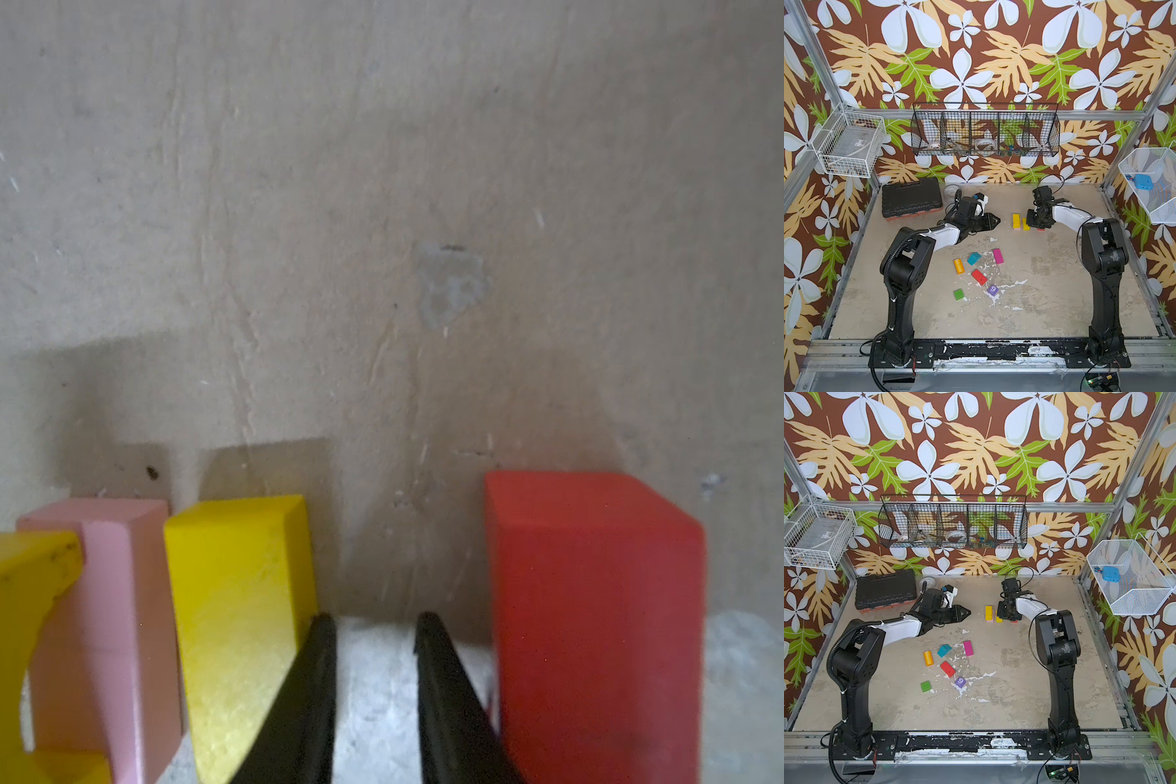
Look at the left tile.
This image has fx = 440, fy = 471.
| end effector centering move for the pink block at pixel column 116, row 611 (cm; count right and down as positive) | -5, 0 |
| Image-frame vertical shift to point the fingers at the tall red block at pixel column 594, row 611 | up |
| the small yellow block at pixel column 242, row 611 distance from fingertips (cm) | 3 |
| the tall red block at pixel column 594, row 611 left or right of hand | right |
